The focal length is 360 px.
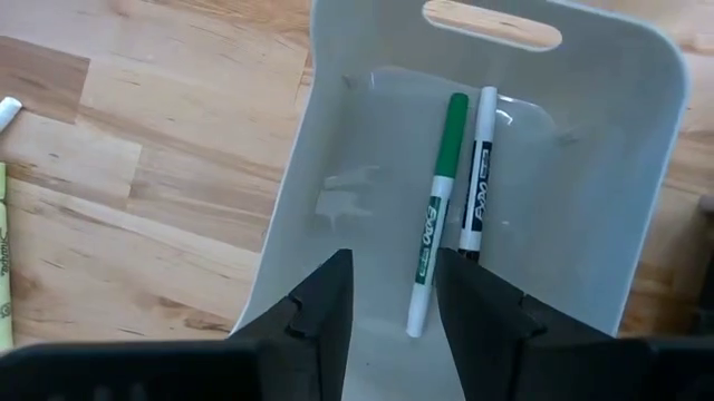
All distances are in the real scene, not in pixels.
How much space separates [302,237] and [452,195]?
0.290 feet

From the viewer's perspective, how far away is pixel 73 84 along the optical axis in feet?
0.751

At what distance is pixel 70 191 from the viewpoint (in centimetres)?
22.8

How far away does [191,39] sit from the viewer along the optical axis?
22.3 centimetres

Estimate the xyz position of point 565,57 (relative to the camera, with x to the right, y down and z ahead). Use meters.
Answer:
(0.086, -0.062, 0.153)

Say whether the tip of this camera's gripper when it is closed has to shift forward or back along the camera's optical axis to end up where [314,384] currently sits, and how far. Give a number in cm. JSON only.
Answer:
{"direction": "back", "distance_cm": 5.2}

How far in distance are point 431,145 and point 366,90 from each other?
0.160 ft

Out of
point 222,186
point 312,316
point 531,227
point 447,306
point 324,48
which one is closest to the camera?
point 312,316

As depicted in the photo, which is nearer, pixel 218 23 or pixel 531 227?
pixel 531 227

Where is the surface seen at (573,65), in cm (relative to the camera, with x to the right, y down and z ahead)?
(9.1, -5.9, 15.5)

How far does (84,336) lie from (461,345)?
25.1 cm

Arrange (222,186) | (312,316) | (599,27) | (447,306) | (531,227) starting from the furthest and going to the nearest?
(222,186) > (531,227) > (599,27) > (447,306) > (312,316)

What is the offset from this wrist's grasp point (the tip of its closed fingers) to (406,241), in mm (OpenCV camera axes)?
(14, 4, 97)

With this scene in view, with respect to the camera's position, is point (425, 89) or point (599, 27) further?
point (425, 89)

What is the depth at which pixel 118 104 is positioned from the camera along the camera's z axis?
0.742 feet

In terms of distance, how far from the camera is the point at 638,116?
0.143 m

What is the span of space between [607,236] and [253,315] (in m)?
0.155

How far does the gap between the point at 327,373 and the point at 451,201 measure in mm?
152

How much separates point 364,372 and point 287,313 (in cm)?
16.3

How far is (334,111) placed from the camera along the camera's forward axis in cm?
19.8

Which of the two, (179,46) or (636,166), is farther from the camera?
(179,46)

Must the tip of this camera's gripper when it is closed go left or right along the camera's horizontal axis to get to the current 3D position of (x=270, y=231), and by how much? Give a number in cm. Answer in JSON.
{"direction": "left", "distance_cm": 5.2}

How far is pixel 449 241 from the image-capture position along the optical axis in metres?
0.204

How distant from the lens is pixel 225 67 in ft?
0.724

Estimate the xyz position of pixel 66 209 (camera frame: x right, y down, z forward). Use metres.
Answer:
(-0.191, 0.006, 0.228)

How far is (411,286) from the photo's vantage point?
206 millimetres

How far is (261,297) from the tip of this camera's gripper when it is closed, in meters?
0.089
